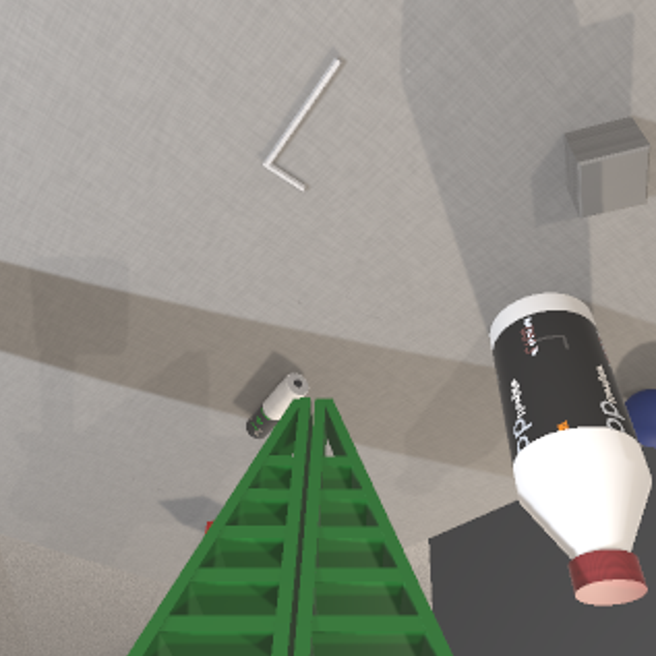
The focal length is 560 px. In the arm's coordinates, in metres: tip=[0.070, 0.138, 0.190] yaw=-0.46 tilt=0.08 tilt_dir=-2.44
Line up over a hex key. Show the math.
Hex key: pixel (294, 125)
Going straight down, the gripper lands at: (347, 110)
Error right in the picture ≈ -0.023 m
Error up in the picture ≈ -0.007 m
Picture right, in the arm's axes = (cos(yaw), sin(yaw)) = (cos(-0.46), sin(-0.46)) = (0.896, -0.444)
Picture up, in the arm's axes = (-sin(yaw), cos(yaw)) = (0.444, 0.896)
Move = error right · picture right + error up · picture up = -0.023 · (0.896, -0.444) + (-0.007) · (0.444, 0.896) = (-0.024, 0.004) m
New position = tip + move = (0.070, 0.138) + (-0.024, 0.004) = (0.046, 0.142) m
Distance to move = √((-0.024)² + 0.004²) = 0.024 m
Lined up before the move (within 0.02 m)? 0.024 ≥ 0.02, so no
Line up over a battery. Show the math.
Battery: pixel (276, 406)
Going straight down, the gripper lands at: (347, 110)
Error right in the picture ≈ -0.048 m
Error up in the picture ≈ -0.205 m
Picture right, in the arm's axes = (cos(yaw), sin(yaw)) = (cos(-0.46), sin(-0.46)) = (0.896, -0.444)
Picture up, in the arm's axes = (-sin(yaw), cos(yaw)) = (0.444, 0.896)
Move = error right · picture right + error up · picture up = -0.048 · (0.896, -0.444) + (-0.205) · (0.444, 0.896) = (-0.134, -0.162) m
New position = tip + move = (0.070, 0.138) + (-0.134, -0.162) = (-0.064, -0.024) m
Distance to move = √((-0.134)² + (-0.162)²) = 0.210 m
Lined up before the move (within 0.02 m)? 0.210 ≥ 0.02, so no
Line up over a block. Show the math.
Block: pixel (607, 166)
Going straight down, the gripper lands at: (347, 110)
Error right in the picture ≈ 0.114 m
Error up in the picture ≈ -0.008 m
Picture right, in the arm's axes = (cos(yaw), sin(yaw)) = (cos(-0.46), sin(-0.46)) = (0.896, -0.444)
Picture up, in the arm's axes = (-sin(yaw), cos(yaw)) = (0.444, 0.896)
Move = error right · picture right + error up · picture up = 0.114 · (0.896, -0.444) + (-0.008) · (0.444, 0.896) = (0.099, -0.058) m
New position = tip + move = (0.070, 0.138) + (0.099, -0.058) = (0.169, 0.080) m
Distance to move = √(0.099² + (-0.058)²) = 0.115 m
Lined up before the move (within 0.02 m)? 0.115 ≥ 0.02, so no
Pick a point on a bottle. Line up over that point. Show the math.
Bottle: pixel (572, 441)
Going straight down, the gripper lands at: (347, 110)
Error right in the picture ≈ 0.111 m
Error up in the picture ≈ -0.109 m
Picture right, in the arm's axes = (cos(yaw), sin(yaw)) = (cos(-0.46), sin(-0.46)) = (0.896, -0.444)
Picture up, in the arm's axes = (-sin(yaw), cos(yaw)) = (0.444, 0.896)
Move = error right · picture right + error up · picture up = 0.111 · (0.896, -0.444) + (-0.109) · (0.444, 0.896) = (0.051, -0.147) m
New position = tip + move = (0.070, 0.138) + (0.051, -0.147) = (0.121, -0.009) m
Distance to move = √(0.051² + (-0.147)²) = 0.156 m
Lined up before the move (within 0.02 m)? 0.156 ≥ 0.02, so no
